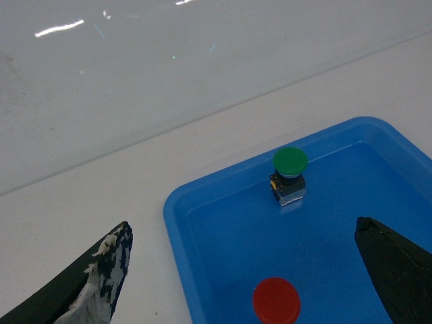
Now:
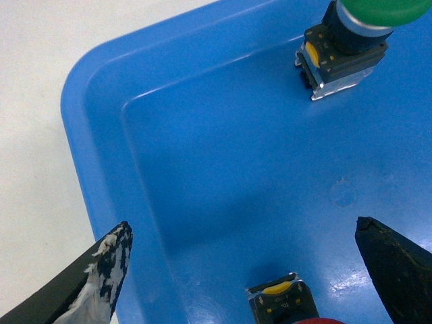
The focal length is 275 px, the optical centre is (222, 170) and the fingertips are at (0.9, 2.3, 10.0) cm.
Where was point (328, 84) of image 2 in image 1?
[285, 197]
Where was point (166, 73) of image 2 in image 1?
[209, 197]
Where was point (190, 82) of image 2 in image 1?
[220, 201]
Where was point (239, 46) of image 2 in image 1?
[243, 183]
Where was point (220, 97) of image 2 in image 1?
[235, 207]
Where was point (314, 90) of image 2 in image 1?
[279, 200]
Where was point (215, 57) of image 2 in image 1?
[232, 189]
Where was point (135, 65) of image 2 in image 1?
[195, 194]
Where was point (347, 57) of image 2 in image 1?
[288, 185]
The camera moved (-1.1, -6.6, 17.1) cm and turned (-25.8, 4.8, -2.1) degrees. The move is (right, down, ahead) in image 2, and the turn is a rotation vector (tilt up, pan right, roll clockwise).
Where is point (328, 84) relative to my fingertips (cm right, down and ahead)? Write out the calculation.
Same point in image 1: (285, 197)
Lens distortion: small
Corrected for the turn = (285, 197) rotated by (25.8, -4.8, 2.1) degrees = (265, 71)
Shift in x = 265 - 328 = -63 px
Pixels from centre = 265 - 222 = 43 px
Depth = (focal length * move right - pixels from centre * move ahead) / shift = (275 * (-1.1) - 43 * 17.1) / (-63) = (-302.5 - 735.3) / (-63) = -1037.8 / (-63) = 16.5 cm
Right of the camera = (x - centre x) * depth / focal length = (328 - 222) * 16.5 / 275 = 6.4 cm
Down from the camera = (y - centre y) * depth / focal length = (84 - 170) * 16.5 / 275 = -5.2 cm
From the fingertips = (right, down, depth) - fingertips = (6.4, -5.2, 16.5) - (0.9, 2.3, 10.0) = (5.5, -7.5, 6.5) cm
Between the fingers? no
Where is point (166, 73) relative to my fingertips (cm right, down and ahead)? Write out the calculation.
Same point in image 1: (209, 197)
Lens distortion: small
Corrected for the turn = (209, 197) rotated by (25.8, -4.8, 2.1) degrees = (185, 68)
Shift in x = 185 - 166 = 19 px
Pixels from centre = 185 - 222 = -37 px
Depth = (focal length * move right - pixels from centre * move ahead) / shift = (275 * (-1.1) - (-37) * 17.1) / 19 = (-302.5 - (-632.7)) / 19 = 330.2 / 19 = 17.4 cm
Right of the camera = (x - centre x) * depth / focal length = (166 - 222) * 17.4 / 275 = -3.5 cm
Down from the camera = (y - centre y) * depth / focal length = (73 - 170) * 17.4 / 275 = -6.1 cm
From the fingertips = (right, down, depth) - fingertips = (-3.5, -6.1, 17.4) - (0.9, 2.3, 10.0) = (-4.4, -8.4, 7.4) cm
Between the fingers? no
